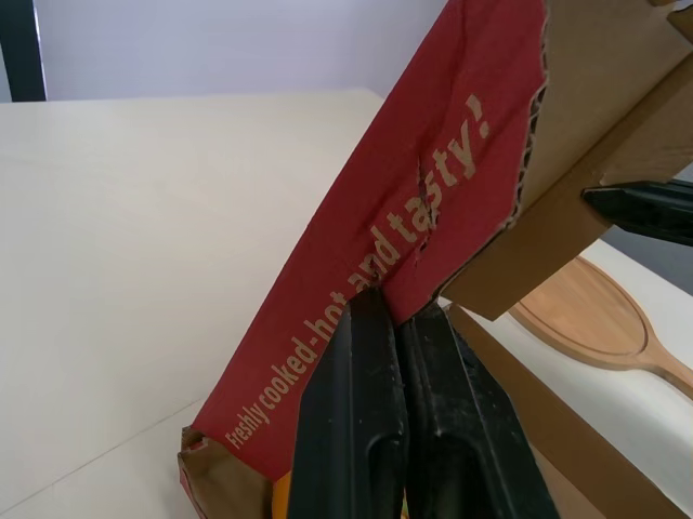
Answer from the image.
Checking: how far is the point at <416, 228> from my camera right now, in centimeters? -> 8.6 centimeters
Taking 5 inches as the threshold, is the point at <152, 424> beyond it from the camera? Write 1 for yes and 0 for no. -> 1
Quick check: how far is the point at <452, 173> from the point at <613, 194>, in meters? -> 0.187 meters
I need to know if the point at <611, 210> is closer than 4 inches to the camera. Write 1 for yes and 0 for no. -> 0
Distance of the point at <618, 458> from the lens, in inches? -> 11.3 inches
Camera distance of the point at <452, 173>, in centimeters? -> 7.6 centimeters
